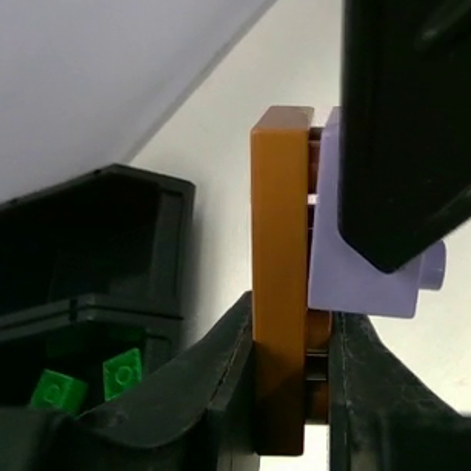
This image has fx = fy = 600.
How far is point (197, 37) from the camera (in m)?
0.595
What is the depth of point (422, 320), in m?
0.389
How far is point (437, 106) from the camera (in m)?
0.079
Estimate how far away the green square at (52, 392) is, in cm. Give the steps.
True span ~ 3.8 cm
Edge pixels: (36, 387), (81, 402)
Span in pixels = sqrt((81 - 36)**2 + (402 - 387)**2) = 47 px
Depth = focal length * true span / span in pixels = 600 * 3.8 / 47 = 48.5 cm
